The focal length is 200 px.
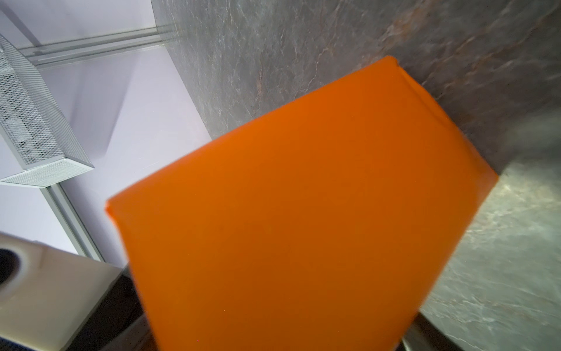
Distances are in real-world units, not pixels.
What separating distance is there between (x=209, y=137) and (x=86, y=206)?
0.349 meters

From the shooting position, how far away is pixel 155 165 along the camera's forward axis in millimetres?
571

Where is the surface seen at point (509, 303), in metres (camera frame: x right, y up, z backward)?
(0.128, -0.071, -0.111)

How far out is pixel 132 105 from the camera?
562mm

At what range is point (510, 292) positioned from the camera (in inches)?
4.26

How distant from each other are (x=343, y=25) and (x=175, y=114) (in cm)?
60.6

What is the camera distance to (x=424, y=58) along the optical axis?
95 mm

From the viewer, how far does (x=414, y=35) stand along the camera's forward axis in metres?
0.094

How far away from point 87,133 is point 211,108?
369 mm

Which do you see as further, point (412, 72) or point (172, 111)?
point (172, 111)

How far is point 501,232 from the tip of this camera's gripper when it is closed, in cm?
11.3

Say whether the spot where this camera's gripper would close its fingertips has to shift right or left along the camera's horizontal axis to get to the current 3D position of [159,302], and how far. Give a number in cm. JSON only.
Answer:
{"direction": "left", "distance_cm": 3.2}

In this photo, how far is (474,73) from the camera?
0.273 ft

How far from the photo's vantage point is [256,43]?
0.657 ft

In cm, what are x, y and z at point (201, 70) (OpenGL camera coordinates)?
(-16.2, 18.1, -38.7)

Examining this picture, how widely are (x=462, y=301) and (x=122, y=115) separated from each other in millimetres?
747

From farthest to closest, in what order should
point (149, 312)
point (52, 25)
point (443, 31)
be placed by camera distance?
point (52, 25) > point (443, 31) > point (149, 312)

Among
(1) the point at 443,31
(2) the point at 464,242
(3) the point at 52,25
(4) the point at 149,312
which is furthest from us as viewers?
(3) the point at 52,25

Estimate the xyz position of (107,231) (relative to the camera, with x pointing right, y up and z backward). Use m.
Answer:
(-0.465, -0.154, -0.518)

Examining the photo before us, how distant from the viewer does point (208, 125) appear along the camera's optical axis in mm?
552

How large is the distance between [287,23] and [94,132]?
0.632 metres

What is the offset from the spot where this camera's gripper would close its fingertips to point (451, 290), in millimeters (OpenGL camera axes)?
(119, -30, -45)

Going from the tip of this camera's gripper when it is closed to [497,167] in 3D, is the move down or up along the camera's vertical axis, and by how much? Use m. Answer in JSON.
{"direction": "up", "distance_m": 0.051}

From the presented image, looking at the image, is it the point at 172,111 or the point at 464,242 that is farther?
the point at 172,111

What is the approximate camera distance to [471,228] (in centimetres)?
11.0

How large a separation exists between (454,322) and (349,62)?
19.5cm

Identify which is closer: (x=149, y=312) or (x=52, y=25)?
(x=149, y=312)
